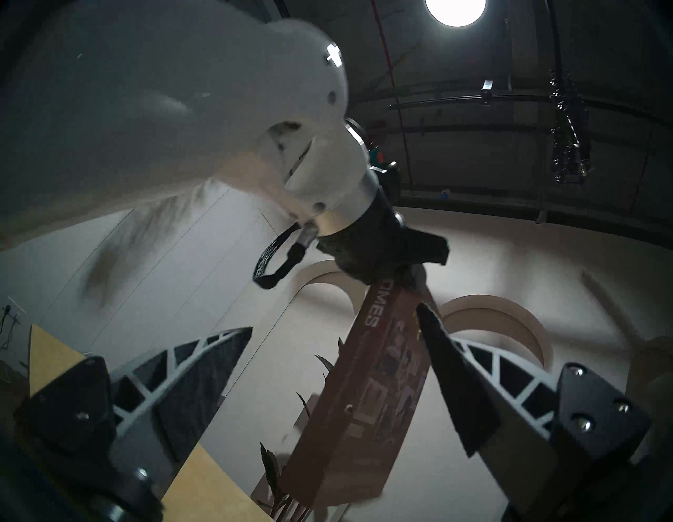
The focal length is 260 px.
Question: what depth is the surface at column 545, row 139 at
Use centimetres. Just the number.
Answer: 246.2

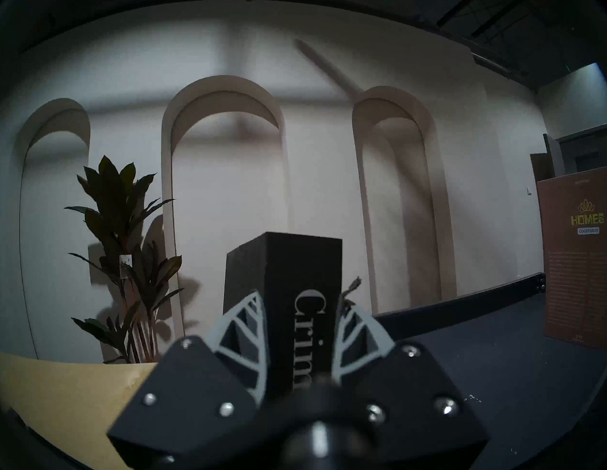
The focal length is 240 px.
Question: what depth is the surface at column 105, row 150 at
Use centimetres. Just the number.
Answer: 126.2

